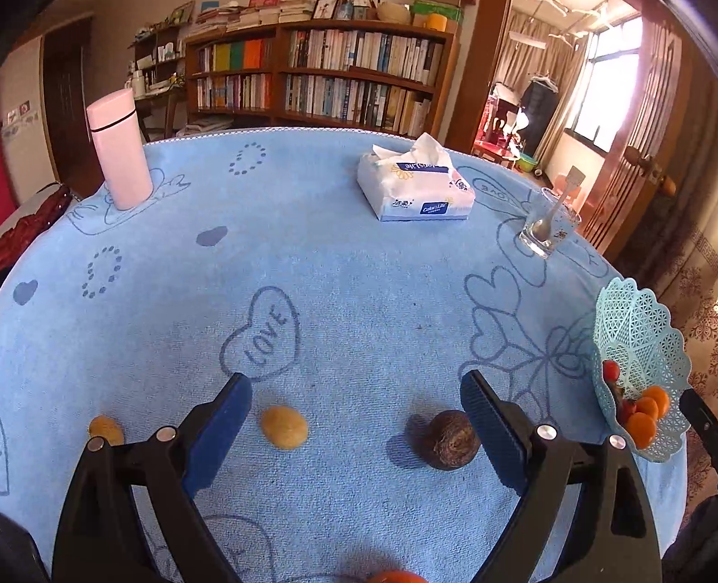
The spot at (x=456, y=202) appears at a camera distance of 312 mm.
The depth at the spot at (x=144, y=390) is 147 mm.
The camera's distance to the spot at (x=582, y=380) is greater than its distance to the spot at (x=486, y=391) by 115 mm.
